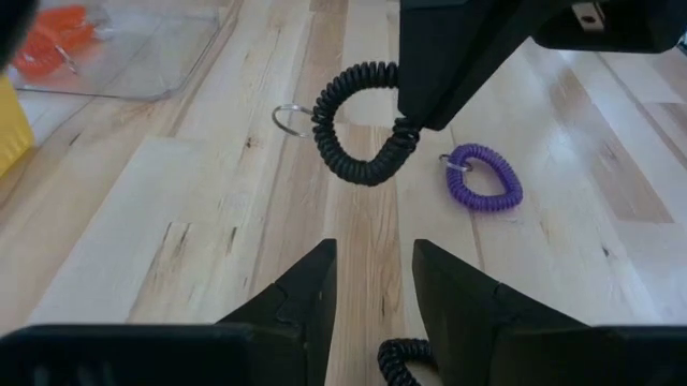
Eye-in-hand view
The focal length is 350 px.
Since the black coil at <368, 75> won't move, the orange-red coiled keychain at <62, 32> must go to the right in the image to meet it.
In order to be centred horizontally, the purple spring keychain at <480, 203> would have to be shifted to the left.
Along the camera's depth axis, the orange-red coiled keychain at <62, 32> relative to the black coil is farther.
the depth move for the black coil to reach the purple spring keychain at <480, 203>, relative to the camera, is farther
